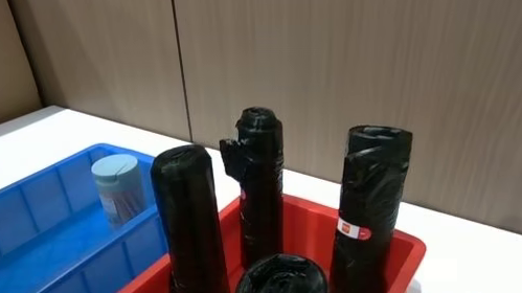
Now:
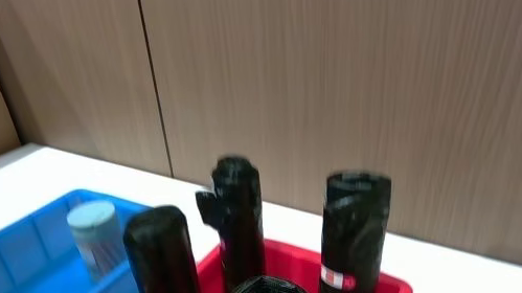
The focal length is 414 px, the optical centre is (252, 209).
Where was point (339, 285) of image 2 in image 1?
[355, 235]
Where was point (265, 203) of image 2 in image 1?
[284, 166]
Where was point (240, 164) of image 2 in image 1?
[264, 114]
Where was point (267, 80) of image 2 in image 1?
[291, 43]
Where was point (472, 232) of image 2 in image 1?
[487, 202]
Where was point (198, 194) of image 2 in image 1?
[222, 141]
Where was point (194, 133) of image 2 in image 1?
[215, 97]
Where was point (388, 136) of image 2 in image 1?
[409, 102]
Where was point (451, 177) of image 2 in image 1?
[470, 145]
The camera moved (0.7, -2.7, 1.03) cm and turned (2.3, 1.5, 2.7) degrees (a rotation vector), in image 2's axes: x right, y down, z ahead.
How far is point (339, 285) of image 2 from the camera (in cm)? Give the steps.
Same point in image 1: (355, 235)
Lens distortion: small
Without the rotation = (355, 235) rotated by (-2.3, -1.5, -2.7) degrees = (345, 247)
Shift in y = 247 − 285 = -38 px
Pixels from centre = 247 − 209 = 38 px
Depth = (focal length × move down − pixels from centre × move ahead) ÷ shift = (414 × (-2.7) − 38 × 1.03) ÷ (-38) = (-1117.8 − 39.14) ÷ (-38) = -1156.94 ÷ (-38) = 30.4 cm
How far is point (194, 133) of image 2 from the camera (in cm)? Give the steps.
Same point in image 1: (215, 97)
Lens distortion: small
Without the rotation = (215, 97) rotated by (-2.3, -1.5, -2.7) degrees = (200, 116)
Shift in y = 116 − 133 = -17 px
Pixels from centre = 116 − 209 = -93 px
Depth = (focal length × move down − pixels from centre × move ahead) ÷ shift = (414 × (-2.7) − (-93) × 1.03) ÷ (-17) = (-1117.8 − (-95.79)) ÷ (-17) = -1022.01 ÷ (-17) = 60.1 cm
